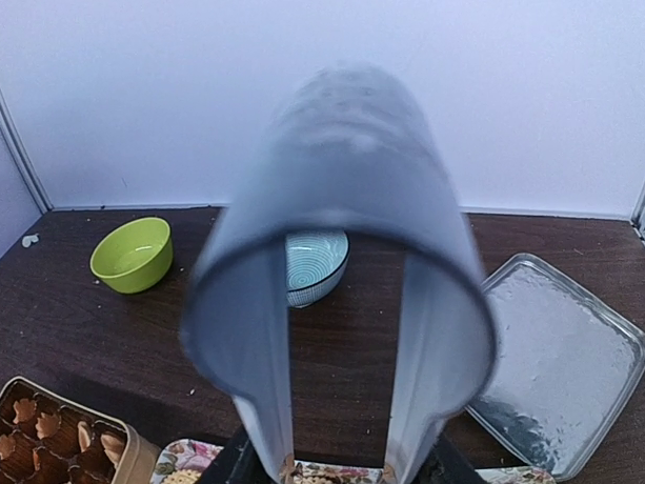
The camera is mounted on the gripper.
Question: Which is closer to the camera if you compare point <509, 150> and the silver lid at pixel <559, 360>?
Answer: the silver lid at pixel <559, 360>

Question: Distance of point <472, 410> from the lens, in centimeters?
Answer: 24.2 cm

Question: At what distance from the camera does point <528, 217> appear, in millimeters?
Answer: 421 mm

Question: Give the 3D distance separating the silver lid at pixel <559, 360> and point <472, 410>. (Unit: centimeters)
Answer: 9.7 cm

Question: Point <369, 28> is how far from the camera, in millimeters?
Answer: 356 mm

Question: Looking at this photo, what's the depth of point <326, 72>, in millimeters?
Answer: 398 mm

